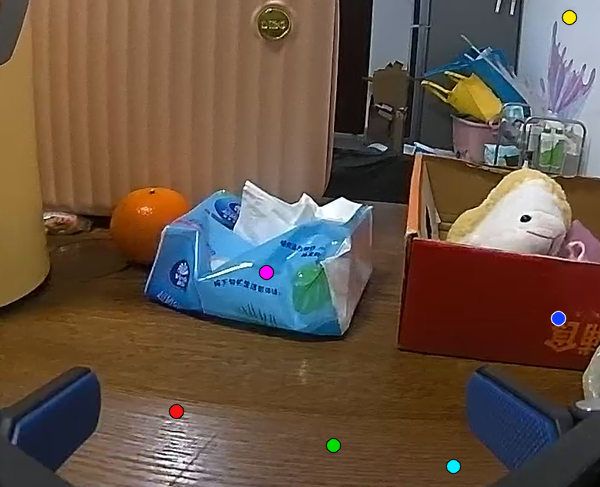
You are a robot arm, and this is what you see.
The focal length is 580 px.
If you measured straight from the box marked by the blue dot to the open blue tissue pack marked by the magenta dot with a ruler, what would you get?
17.0 centimeters
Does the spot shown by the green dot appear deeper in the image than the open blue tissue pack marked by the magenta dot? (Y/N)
N
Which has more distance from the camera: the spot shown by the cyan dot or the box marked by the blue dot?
The box marked by the blue dot
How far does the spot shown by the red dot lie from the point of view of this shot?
26.7 centimeters
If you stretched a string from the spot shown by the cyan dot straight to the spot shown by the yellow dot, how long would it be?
230.2 centimeters
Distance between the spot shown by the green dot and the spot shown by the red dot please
7.8 centimeters
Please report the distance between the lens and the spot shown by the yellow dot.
202.9 centimeters
